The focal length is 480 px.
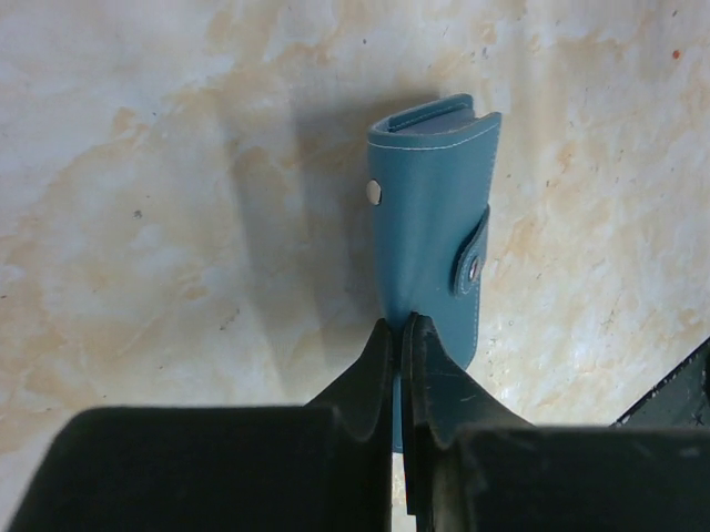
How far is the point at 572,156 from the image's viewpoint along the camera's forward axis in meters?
0.233

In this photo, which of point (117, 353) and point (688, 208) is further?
point (688, 208)

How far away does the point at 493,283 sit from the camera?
0.227m

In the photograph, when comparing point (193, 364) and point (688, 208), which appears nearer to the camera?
point (193, 364)

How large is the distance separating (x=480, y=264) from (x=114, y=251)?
0.388 feet

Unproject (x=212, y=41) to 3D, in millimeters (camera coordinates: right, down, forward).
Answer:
(-41, -65, 142)

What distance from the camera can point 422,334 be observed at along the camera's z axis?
127 mm

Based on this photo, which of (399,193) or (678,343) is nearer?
(399,193)

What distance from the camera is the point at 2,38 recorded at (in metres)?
0.121

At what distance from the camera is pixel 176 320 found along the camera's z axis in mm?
158

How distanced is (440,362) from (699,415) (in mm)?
431

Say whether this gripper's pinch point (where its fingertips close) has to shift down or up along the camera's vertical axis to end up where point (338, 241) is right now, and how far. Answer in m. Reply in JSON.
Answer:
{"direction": "up", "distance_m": 0.029}

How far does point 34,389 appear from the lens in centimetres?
14.4

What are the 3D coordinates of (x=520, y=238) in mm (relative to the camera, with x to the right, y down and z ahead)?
(82, -13, 229)

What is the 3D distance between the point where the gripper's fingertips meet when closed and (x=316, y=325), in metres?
0.047

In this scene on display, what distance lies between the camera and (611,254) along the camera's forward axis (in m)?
0.272

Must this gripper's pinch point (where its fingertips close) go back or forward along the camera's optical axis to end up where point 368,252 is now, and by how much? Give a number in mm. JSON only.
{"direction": "forward", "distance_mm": 39}

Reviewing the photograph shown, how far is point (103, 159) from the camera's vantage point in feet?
0.451

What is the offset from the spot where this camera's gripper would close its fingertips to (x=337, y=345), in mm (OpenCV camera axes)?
(-23, 12, 43)

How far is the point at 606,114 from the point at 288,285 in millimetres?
188

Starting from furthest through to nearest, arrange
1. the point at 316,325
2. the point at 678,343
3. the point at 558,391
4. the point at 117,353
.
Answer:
the point at 678,343
the point at 558,391
the point at 316,325
the point at 117,353

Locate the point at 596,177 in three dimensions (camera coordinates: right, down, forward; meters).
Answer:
(0.130, -0.048, 0.246)

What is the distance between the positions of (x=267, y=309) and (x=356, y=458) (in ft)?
0.437

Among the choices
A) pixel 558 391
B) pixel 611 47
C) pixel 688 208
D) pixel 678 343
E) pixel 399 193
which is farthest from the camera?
pixel 678 343

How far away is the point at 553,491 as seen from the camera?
3.0cm

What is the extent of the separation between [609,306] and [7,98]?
11.79 inches

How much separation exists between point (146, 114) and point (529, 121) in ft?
0.515
